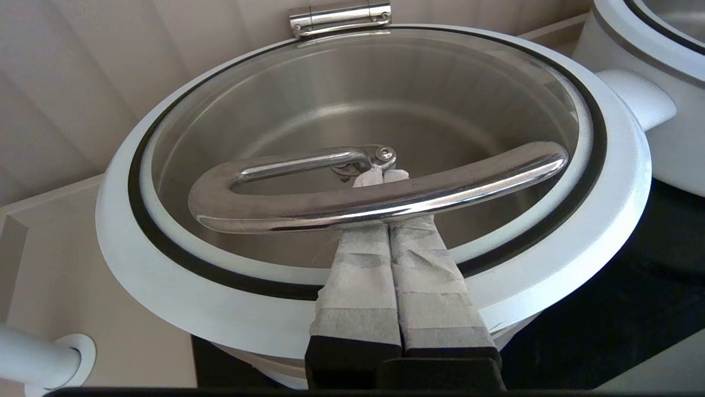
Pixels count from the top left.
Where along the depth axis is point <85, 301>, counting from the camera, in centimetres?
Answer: approximately 34.4 cm
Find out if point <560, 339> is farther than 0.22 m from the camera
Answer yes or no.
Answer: yes
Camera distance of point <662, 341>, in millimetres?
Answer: approximately 293 mm
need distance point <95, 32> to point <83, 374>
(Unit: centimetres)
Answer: approximately 32.4 cm
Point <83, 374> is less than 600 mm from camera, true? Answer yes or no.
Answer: yes
